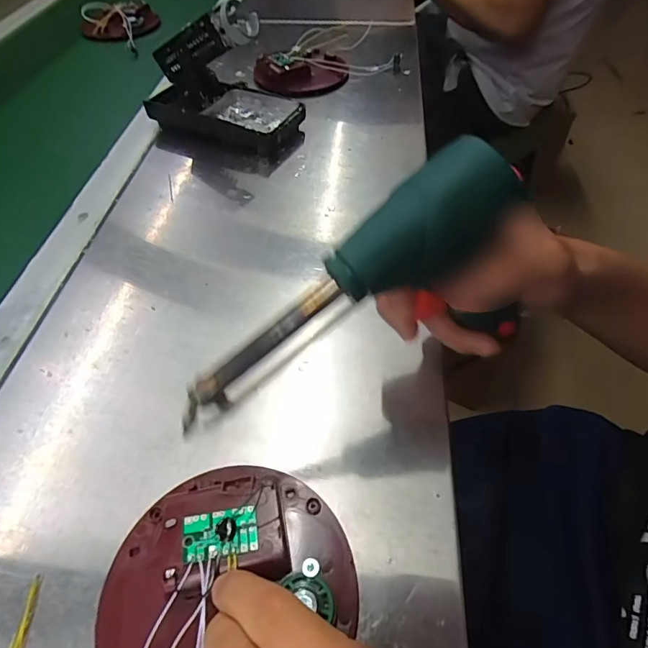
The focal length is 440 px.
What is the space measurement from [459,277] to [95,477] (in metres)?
0.23

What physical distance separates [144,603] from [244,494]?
0.217ft

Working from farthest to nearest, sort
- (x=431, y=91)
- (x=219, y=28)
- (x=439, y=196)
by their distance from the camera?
(x=431, y=91) → (x=219, y=28) → (x=439, y=196)

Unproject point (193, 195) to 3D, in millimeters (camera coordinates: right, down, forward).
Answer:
(-126, -124, 422)

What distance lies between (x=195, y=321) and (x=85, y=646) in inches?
7.67

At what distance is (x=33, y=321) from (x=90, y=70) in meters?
0.59

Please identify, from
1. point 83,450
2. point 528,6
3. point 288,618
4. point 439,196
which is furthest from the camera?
point 528,6

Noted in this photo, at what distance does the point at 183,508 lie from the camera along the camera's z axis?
0.738ft

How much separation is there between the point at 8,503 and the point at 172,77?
0.43 meters

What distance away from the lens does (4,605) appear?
220 millimetres

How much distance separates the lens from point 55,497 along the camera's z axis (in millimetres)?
249

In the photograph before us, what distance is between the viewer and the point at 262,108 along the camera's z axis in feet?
1.67

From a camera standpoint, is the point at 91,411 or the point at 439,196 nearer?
the point at 439,196

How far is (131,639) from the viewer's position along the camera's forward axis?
206mm

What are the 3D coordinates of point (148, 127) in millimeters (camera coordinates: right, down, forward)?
(-201, -226, 503)

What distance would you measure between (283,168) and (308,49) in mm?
276

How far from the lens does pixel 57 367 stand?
12.04 inches

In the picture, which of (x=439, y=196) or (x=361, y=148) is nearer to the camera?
(x=439, y=196)

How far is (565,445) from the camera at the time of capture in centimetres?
38.7

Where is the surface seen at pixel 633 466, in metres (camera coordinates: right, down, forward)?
(0.254, 0.117, 0.360)

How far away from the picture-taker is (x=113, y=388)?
0.966ft

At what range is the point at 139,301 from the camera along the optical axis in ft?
1.11

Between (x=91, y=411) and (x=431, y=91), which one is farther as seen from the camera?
(x=431, y=91)
